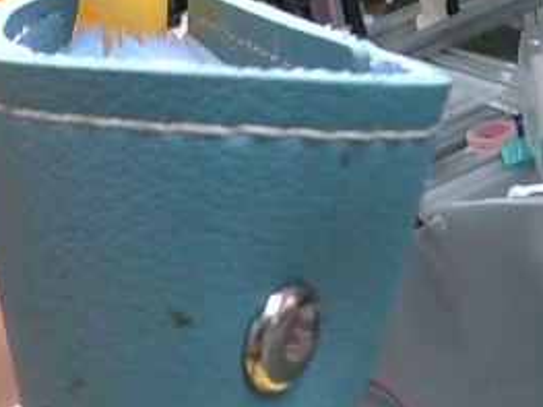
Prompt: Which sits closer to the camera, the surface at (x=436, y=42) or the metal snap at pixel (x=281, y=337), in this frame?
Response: The metal snap at pixel (x=281, y=337).

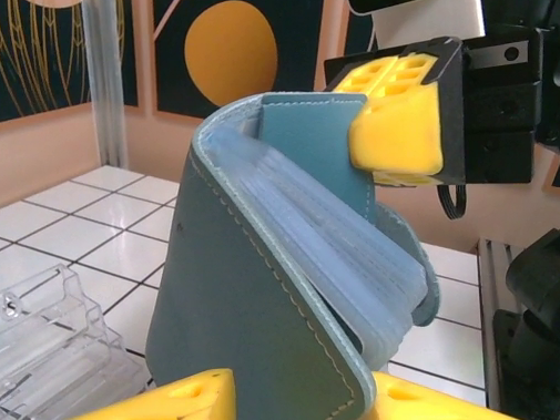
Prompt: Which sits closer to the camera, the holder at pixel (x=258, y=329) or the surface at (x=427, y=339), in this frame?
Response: The holder at pixel (x=258, y=329).

